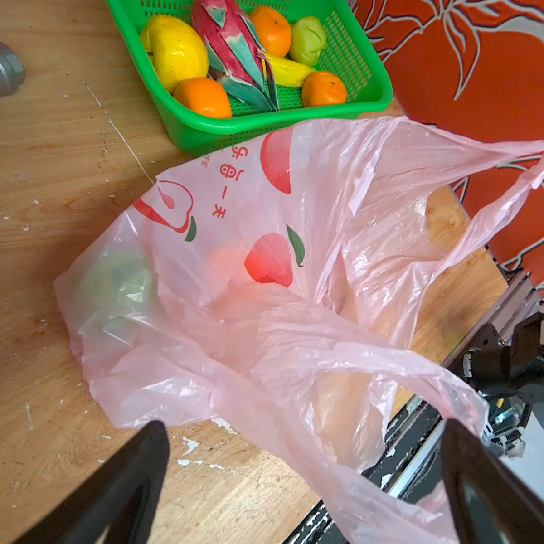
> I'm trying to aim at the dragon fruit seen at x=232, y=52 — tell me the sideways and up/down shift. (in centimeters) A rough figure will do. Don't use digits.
Left: nine centimetres and up: fourteen centimetres
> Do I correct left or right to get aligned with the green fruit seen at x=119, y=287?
Left
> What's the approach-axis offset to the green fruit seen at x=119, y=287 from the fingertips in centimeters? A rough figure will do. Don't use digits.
Fifteen centimetres
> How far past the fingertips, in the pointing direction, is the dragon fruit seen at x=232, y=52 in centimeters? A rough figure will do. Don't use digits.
Forty centimetres
